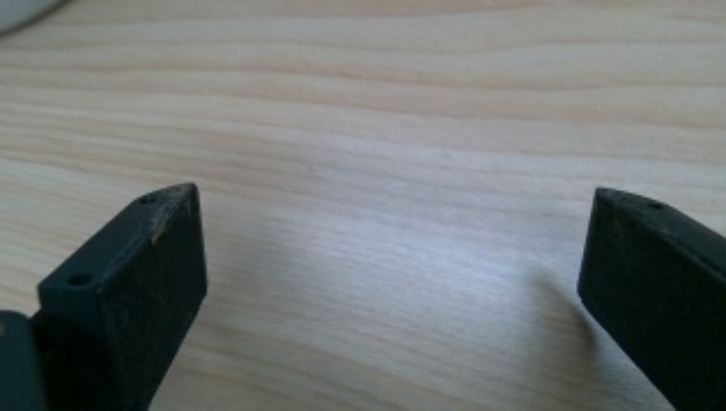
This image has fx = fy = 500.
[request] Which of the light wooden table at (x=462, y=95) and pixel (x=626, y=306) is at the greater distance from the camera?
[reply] light wooden table at (x=462, y=95)
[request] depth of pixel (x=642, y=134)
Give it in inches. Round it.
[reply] 5
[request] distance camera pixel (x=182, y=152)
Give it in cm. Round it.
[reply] 13
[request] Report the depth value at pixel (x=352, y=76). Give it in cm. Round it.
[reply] 14
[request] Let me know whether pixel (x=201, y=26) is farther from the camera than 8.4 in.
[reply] no
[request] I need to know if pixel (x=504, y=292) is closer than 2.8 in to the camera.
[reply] no
